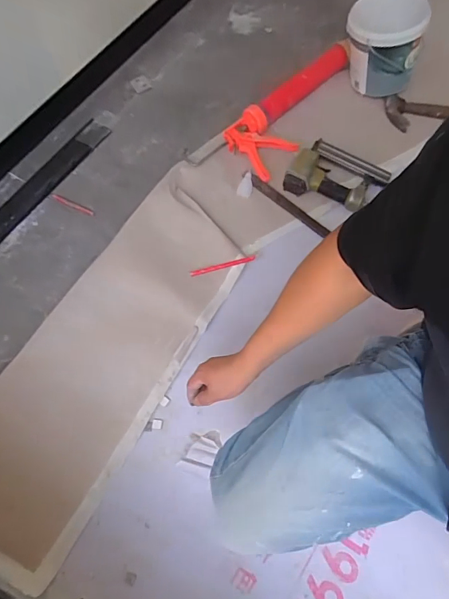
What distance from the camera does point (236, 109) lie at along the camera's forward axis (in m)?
1.10

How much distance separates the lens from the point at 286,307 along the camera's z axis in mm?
500

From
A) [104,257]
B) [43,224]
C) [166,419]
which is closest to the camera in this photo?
[166,419]

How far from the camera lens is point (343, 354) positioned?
2.698 feet

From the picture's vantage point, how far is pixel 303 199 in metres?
0.96

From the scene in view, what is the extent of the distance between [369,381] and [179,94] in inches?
37.56

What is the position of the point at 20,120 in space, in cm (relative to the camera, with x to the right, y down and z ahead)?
(-46.3, -40.2, 103.0)

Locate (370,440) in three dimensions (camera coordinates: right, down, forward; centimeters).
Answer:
(18.4, 17.8, 44.0)

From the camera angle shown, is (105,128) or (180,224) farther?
(105,128)

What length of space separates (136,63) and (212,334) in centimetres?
79.3

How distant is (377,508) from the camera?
452 millimetres

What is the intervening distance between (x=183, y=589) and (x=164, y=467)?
216 mm

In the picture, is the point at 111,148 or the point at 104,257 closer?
the point at 104,257

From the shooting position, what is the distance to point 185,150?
1.00 m

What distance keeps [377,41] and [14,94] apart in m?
0.85

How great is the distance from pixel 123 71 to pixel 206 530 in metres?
1.14

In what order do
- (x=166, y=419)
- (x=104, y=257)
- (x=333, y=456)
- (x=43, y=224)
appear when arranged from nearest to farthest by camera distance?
1. (x=333, y=456)
2. (x=166, y=419)
3. (x=104, y=257)
4. (x=43, y=224)

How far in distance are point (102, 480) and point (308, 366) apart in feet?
1.56

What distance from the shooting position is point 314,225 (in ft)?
3.05

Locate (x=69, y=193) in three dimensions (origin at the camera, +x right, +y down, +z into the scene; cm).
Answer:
(-35.5, -23.6, 100.9)

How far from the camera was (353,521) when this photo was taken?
456 mm

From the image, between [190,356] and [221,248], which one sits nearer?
[190,356]

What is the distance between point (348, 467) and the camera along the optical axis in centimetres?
44.0
